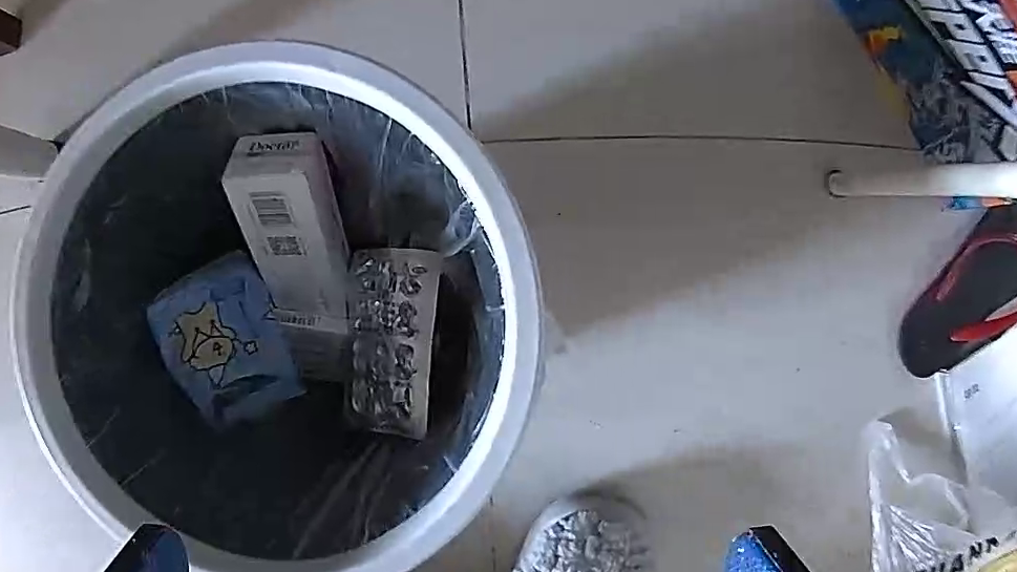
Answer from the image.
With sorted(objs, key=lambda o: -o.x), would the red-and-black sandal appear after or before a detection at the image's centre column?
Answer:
Before.
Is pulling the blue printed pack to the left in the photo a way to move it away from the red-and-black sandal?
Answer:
Yes.
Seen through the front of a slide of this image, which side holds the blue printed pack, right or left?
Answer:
Left.
